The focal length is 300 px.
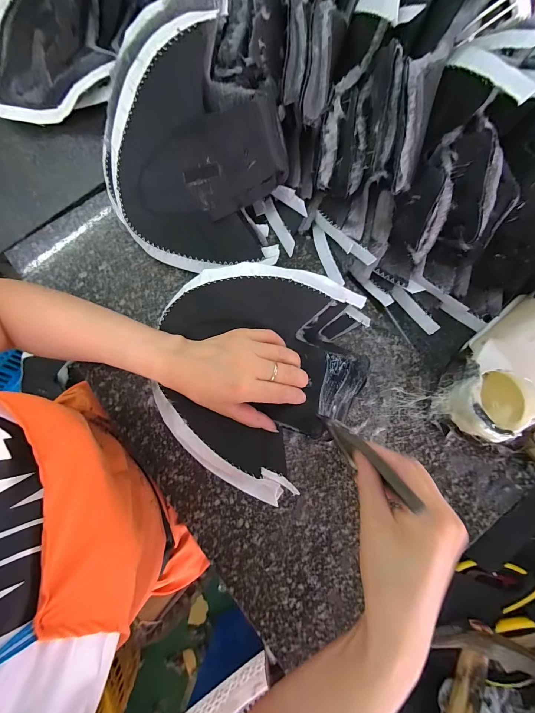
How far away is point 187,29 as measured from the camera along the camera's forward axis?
10.29 inches

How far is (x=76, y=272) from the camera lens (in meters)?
0.40

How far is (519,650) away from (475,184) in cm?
45.0

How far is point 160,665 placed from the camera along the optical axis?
3.150ft

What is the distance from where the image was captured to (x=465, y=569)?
33.1 cm

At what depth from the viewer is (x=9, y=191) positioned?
440 millimetres

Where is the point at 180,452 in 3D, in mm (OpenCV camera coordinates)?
(-104, 115, 354)

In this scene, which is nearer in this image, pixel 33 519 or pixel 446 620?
pixel 33 519

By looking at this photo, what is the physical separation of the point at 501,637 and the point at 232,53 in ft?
2.22

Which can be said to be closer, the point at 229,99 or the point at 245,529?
the point at 229,99

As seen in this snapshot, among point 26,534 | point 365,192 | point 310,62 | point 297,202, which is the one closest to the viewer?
point 26,534

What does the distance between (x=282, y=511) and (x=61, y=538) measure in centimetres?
22.2

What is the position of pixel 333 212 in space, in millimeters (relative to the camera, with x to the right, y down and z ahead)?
(84, -183, 375)

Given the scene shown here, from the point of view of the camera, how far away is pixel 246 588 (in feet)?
1.06

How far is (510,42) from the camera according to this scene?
0.24 metres

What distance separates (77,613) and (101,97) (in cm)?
59.2

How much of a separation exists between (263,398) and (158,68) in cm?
34.0

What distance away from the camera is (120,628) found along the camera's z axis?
0.20m

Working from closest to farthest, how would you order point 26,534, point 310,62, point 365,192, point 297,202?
point 26,534, point 310,62, point 365,192, point 297,202

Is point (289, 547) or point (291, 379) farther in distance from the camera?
point (289, 547)

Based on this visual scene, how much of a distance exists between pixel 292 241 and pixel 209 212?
112mm

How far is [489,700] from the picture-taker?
300 millimetres

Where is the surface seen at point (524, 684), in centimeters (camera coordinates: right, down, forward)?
(26.3, 33.6, 30.3)
